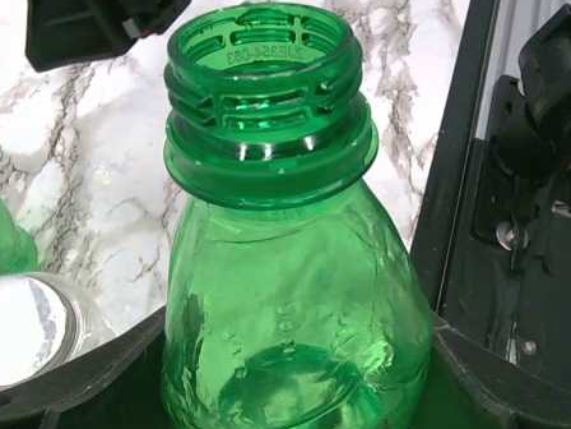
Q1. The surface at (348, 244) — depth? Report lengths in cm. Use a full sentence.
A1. The estimated depth of the surface at (348, 244) from the camera is 8.6 centimetres.

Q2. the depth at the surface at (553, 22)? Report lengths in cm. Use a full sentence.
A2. In camera coordinates, the surface at (553, 22) has a depth of 36.4 centimetres.

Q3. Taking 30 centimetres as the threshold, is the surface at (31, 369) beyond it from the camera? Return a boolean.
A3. False

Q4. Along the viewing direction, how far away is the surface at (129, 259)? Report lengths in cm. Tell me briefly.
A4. The surface at (129, 259) sits 38.2 centimetres from the camera.

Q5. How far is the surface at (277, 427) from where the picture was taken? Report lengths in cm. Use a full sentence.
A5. The surface at (277, 427) has a depth from the camera of 8.6 centimetres.

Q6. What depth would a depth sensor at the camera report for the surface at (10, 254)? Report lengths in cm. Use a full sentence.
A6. The distance between the lens and the surface at (10, 254) is 32.1 centimetres.

